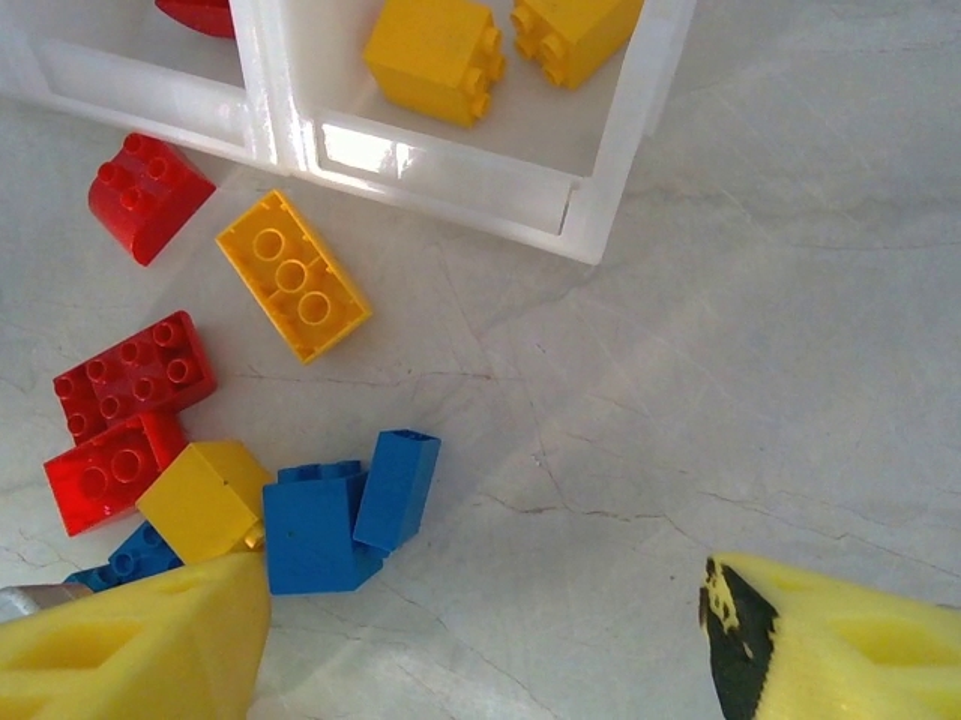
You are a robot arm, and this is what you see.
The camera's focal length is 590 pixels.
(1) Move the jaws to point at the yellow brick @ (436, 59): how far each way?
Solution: 1.5 cm to the left, then 7.7 cm up
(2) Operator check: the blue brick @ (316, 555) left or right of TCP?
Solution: Left
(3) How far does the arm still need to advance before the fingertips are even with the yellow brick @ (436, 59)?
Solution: About 16.5 cm
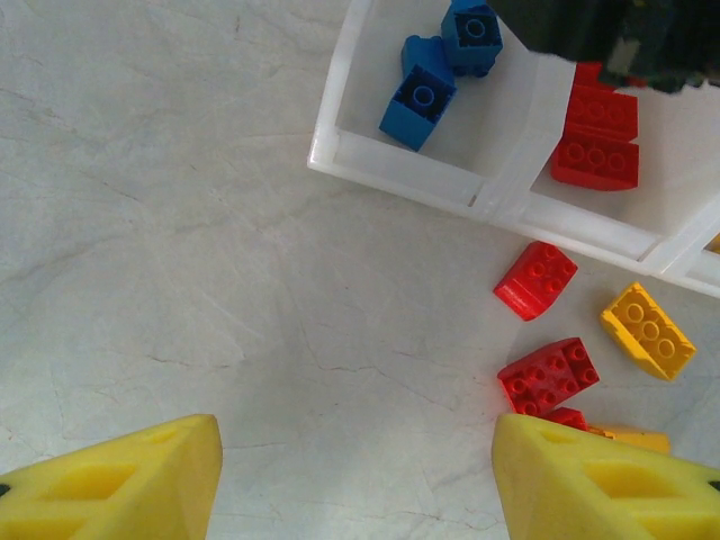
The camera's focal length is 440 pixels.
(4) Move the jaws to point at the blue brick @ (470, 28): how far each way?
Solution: 7.9 cm to the right, then 9.0 cm up
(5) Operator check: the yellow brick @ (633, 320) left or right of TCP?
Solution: Right
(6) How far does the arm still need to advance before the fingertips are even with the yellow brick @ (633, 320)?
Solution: About 18.5 cm
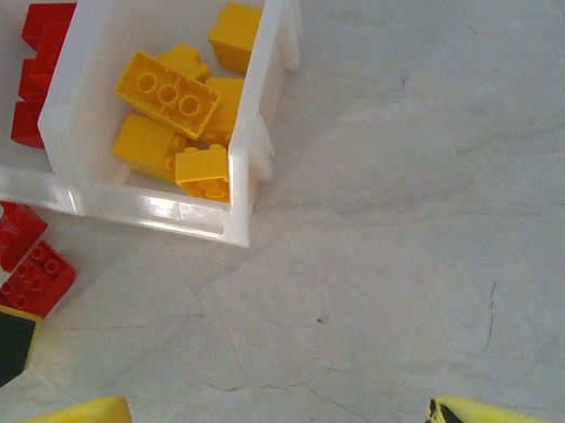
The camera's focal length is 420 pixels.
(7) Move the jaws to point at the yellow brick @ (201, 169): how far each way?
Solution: 4.5 cm to the left, then 0.8 cm up
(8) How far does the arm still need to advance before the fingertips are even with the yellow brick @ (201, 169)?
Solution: About 18.7 cm
